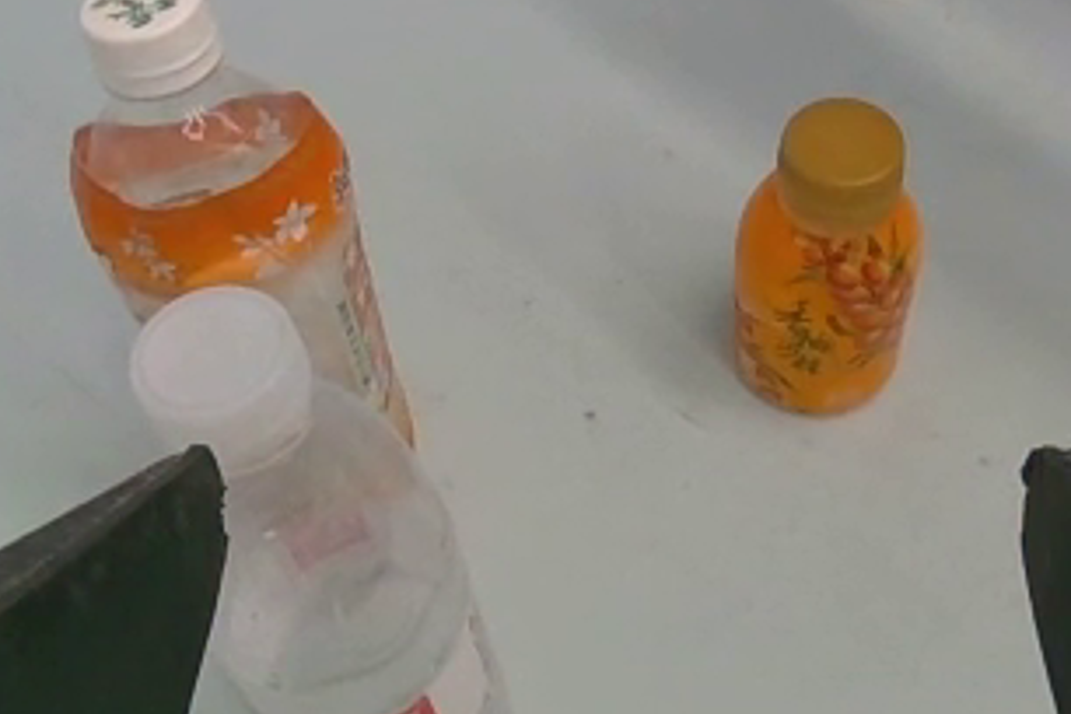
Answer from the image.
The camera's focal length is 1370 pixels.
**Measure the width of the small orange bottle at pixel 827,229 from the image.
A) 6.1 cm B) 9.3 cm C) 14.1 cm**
A

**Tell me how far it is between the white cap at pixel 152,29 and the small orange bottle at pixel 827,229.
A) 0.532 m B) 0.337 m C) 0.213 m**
C

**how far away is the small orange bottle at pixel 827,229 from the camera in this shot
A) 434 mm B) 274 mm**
A

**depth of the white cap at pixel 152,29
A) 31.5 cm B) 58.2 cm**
A

